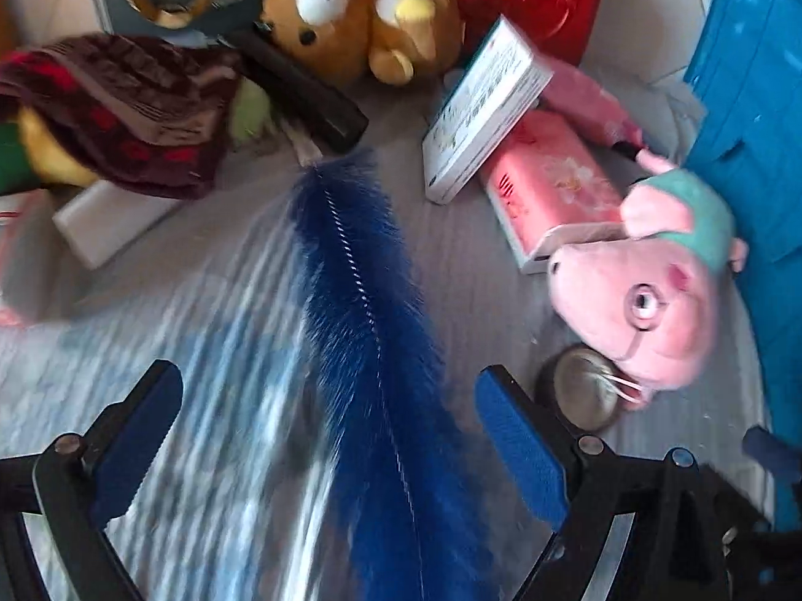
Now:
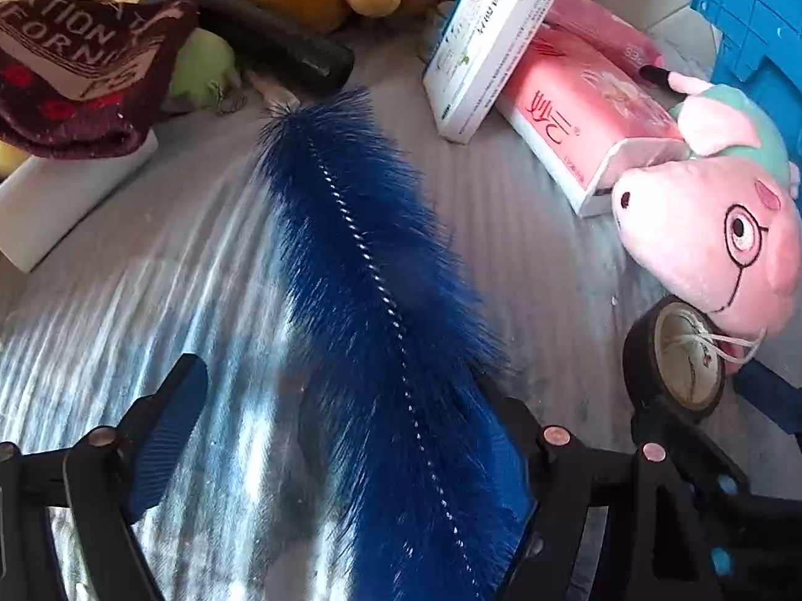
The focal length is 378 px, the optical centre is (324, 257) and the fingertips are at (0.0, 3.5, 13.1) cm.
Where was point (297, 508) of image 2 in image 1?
[297, 450]
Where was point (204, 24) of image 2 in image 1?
[247, 73]
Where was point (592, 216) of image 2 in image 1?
[536, 273]
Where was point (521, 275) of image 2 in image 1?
[467, 314]
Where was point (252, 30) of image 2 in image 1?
[288, 84]
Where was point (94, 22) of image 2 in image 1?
[157, 65]
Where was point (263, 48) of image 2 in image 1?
[295, 102]
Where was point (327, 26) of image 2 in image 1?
[350, 79]
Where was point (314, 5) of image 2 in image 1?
[341, 65]
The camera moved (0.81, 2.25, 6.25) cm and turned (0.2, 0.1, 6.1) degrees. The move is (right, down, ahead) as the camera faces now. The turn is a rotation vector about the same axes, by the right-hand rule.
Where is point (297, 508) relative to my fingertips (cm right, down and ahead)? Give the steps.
In image 1: (297, 450)
Lens distortion: too large to triangulate
Depth by eye ≈ 8.6 cm
Right of the camera ≈ -0.7 cm
Down from the camera ≈ 6.8 cm
From the fingertips = (right, down, depth) − fingertips = (-0.7, 6.8, 8.6) − (0.0, 3.5, 13.1) = (-0.7, 3.3, -4.5) cm
If I closed now, would that point be between the fingertips? no
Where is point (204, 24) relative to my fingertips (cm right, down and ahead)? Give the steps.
In image 1: (247, 73)
Lens distortion: too large to triangulate
Depth by eye ≈ 19.3 cm
Right of the camera ≈ -7.4 cm
Down from the camera ≈ -14.4 cm
From the fingertips = (right, down, depth) − fingertips = (-7.4, -14.4, 19.3) − (0.0, 3.5, 13.1) = (-7.4, -17.9, 6.2) cm
If I closed now, would that point be between the fingertips? no
